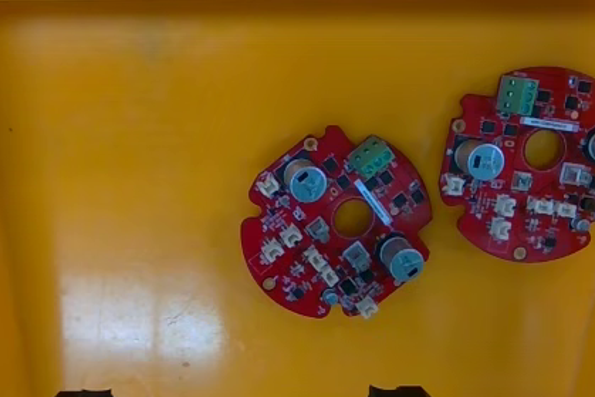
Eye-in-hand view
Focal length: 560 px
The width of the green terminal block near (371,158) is 18 millimetres.
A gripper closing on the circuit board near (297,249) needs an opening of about 91 millimetres.
